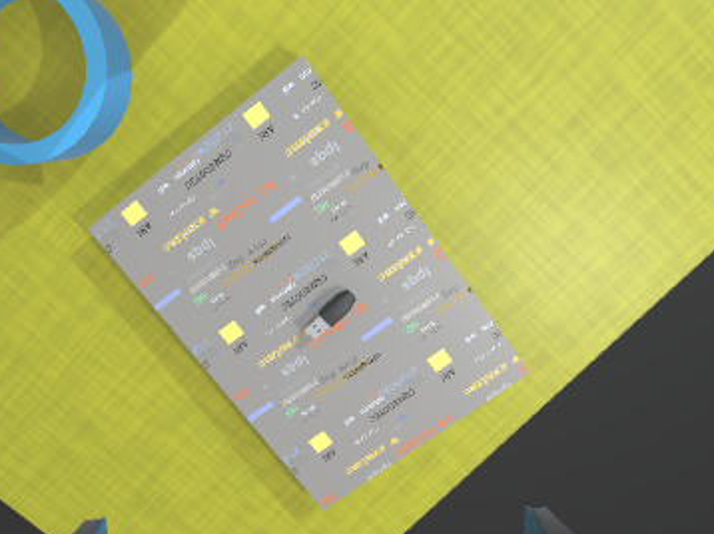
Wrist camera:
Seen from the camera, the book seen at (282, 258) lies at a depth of 364 millimetres.
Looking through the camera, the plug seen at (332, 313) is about 359 millimetres away.
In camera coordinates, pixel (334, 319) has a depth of 360 millimetres.
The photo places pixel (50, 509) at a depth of 406 millimetres.
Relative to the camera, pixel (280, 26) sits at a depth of 362 millimetres.
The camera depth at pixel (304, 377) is 378 millimetres.
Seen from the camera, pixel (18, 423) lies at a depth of 393 millimetres.
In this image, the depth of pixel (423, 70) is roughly 372 millimetres.
